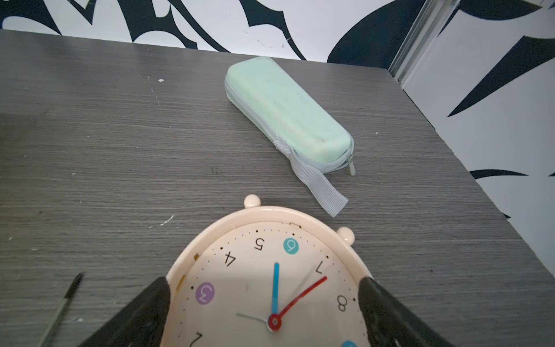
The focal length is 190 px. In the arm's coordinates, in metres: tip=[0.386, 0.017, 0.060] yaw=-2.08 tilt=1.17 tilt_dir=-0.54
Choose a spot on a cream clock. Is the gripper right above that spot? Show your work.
Cream clock: pixel (270, 255)
Going straight down, the gripper lands at: (266, 293)
Gap right in the picture ~ 0.003 m
Gap up in the picture ~ 0.021 m
Picture right, in the arm's axes = (cos(yaw), sin(yaw)) = (cos(-2.08), sin(-2.08)) = (-0.487, -0.873)
Picture up, in the arm's axes = (-sin(yaw), cos(yaw)) = (0.873, -0.487)
Move = gap right * picture right + gap up * picture up = 0.003 * (-0.487, -0.873) + 0.021 * (0.873, -0.487) = (0.017, -0.013) m
Goal = tip + move = (0.386, 0.017) + (0.017, -0.013) = (0.403, 0.004) m
Length of the move = sqrt(0.017**2 + (-0.013)**2) = 0.021 m
Lined up (within 0.02 m)? 0.021 >= 0.02, so no
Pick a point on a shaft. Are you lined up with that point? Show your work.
Shaft: pixel (64, 300)
Going straight down, the gripper lands at: (266, 293)
Gap right in the picture ~ -0.125 m
Gap up in the picture ~ 0.000 m
Picture right, in the arm's axes = (cos(yaw), sin(yaw)) = (cos(-2.08), sin(-2.08)) = (-0.487, -0.873)
Picture up, in the arm's axes = (-sin(yaw), cos(yaw)) = (0.873, -0.487)
Move = gap right * picture right + gap up * picture up = -0.125 * (-0.487, -0.873) + 0.000 * (0.873, -0.487) = (0.061, 0.109) m
Goal = tip + move = (0.386, 0.017) + (0.061, 0.109) = (0.447, 0.126) m
Length of the move = sqrt(0.061**2 + 0.109**2) = 0.125 m
Lined up (within 0.02 m)? 0.125 >= 0.02, so no
